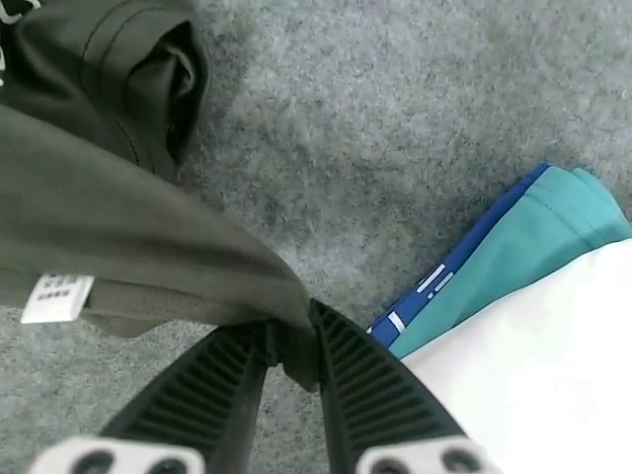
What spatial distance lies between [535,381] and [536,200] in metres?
0.08

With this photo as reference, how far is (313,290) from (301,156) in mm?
68

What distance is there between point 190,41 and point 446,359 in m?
0.17

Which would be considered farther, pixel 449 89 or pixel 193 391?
pixel 449 89

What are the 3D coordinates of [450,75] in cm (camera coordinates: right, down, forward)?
(6.3, -8.2, 22.6)

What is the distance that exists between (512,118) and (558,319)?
0.349 ft

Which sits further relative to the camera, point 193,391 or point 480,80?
point 480,80

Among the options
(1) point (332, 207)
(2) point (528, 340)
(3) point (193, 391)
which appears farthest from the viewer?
(1) point (332, 207)

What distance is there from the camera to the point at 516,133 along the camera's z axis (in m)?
0.24

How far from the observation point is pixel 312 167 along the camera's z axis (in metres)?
0.22

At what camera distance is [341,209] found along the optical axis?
0.23 metres

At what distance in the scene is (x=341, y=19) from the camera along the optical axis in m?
0.21

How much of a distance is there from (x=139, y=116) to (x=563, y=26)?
217mm

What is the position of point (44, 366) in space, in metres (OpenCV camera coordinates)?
(-0.131, 0.060, 0.208)

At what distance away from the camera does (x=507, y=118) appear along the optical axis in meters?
0.24

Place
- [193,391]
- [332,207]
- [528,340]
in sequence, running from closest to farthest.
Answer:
1. [193,391]
2. [528,340]
3. [332,207]

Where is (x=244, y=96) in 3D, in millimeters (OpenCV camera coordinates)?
(-38, -66, 209)

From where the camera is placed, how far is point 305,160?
21.8 cm

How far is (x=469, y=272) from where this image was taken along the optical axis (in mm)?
213

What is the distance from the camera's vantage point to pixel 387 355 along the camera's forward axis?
0.11 meters

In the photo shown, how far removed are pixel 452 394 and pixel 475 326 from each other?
0.105ft

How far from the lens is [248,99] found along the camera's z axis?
209 millimetres
